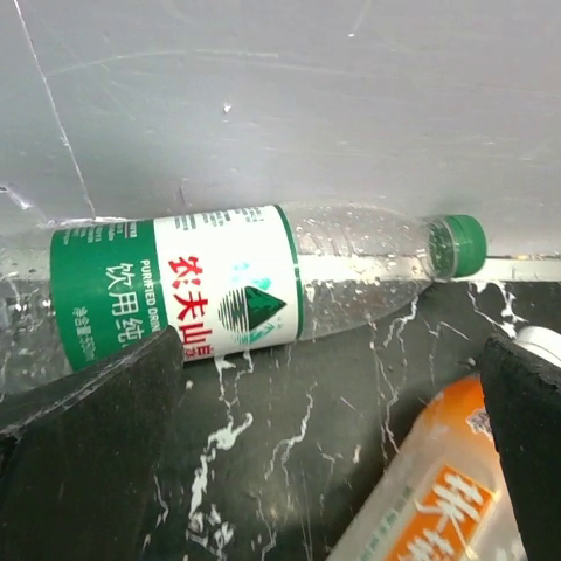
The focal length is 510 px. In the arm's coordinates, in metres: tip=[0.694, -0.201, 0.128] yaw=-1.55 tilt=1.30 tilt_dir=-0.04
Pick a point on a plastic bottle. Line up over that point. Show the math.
Plastic bottle: pixel (258, 275)
Where the gripper would land: (282, 408)
Offset right in the picture ≈ -0.019 m
Offset up in the picture ≈ 0.039 m
Picture right, in the arm's axes = (cos(yaw), sin(yaw)) = (cos(-1.55), sin(-1.55)) = (0.021, -1.000)
Picture up, in the arm's axes = (-sin(yaw), cos(yaw)) = (1.000, 0.021)
Move = offset right × picture right + offset up × picture up = -0.019 × (0.021, -1.000) + 0.039 × (1.000, 0.021) = (0.039, 0.020) m
Goal = tip + move = (0.694, -0.201) + (0.039, 0.020) = (0.733, -0.181) m
Length of the move = √(0.039² + 0.020²) = 0.044 m
Lined up to begin with (within 0.02 m)? 0.044 ≥ 0.02, so no
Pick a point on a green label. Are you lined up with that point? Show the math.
Green label: pixel (108, 295)
Where the gripper would land: (282, 408)
Offset right in the picture ≈ -0.072 m
Offset up in the picture ≈ 0.027 m
Picture right, in the arm's axes = (cos(yaw), sin(yaw)) = (cos(-1.55), sin(-1.55)) = (0.021, -1.000)
Picture up, in the arm's axes = (-sin(yaw), cos(yaw)) = (1.000, 0.021)
Move = offset right × picture right + offset up × picture up = -0.072 × (0.021, -1.000) + 0.027 × (1.000, 0.021) = (0.025, 0.073) m
Goal = tip + move = (0.694, -0.201) + (0.025, 0.073) = (0.719, -0.128) m
Length of the move = √(0.025² + 0.073²) = 0.077 m
Lined up (within 0.02 m)? 0.077 ≥ 0.02, so no
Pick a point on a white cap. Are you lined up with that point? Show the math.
White cap: pixel (541, 339)
Where the gripper would land: (282, 408)
Offset right in the picture ≈ 0.115 m
Offset up in the picture ≈ 0.030 m
Picture right, in the arm's axes = (cos(yaw), sin(yaw)) = (cos(-1.55), sin(-1.55)) = (0.021, -1.000)
Picture up, in the arm's axes = (-sin(yaw), cos(yaw)) = (1.000, 0.021)
Move = offset right × picture right + offset up × picture up = 0.115 × (0.021, -1.000) + 0.030 × (1.000, 0.021) = (0.032, -0.114) m
Goal = tip + move = (0.694, -0.201) + (0.032, -0.114) = (0.726, -0.315) m
Length of the move = √(0.032² + (-0.114)²) = 0.118 m
Lined up (within 0.02 m)? 0.118 ≥ 0.02, so no
